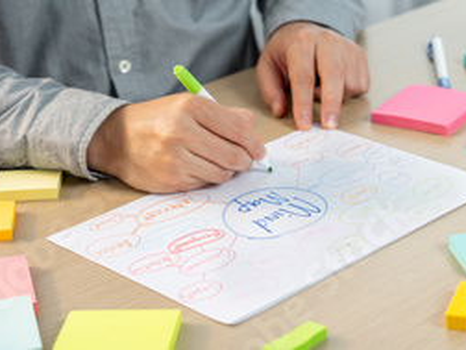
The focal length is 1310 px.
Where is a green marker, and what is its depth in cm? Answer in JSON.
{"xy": [204, 93], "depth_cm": 100.3}
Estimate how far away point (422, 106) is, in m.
1.053
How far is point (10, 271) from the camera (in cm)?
85.8
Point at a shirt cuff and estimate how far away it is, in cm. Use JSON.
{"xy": [69, 130], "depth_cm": 97.1}
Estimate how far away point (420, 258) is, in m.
0.857
